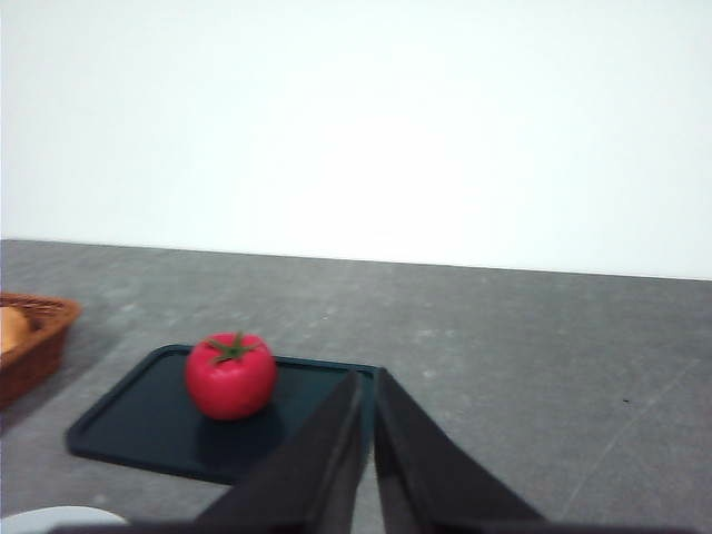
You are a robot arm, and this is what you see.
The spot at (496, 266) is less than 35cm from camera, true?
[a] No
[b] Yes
a
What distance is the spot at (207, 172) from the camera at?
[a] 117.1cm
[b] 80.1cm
b
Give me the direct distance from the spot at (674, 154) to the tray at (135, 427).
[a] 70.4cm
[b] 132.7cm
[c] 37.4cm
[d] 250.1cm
a
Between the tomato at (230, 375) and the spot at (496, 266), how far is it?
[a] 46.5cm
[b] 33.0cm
a
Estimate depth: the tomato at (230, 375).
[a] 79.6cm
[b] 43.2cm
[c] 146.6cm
b
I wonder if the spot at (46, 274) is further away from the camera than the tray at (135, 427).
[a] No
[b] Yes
b
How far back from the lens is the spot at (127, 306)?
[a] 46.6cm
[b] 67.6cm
b
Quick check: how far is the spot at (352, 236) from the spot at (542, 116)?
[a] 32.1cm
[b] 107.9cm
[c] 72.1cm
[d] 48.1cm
a
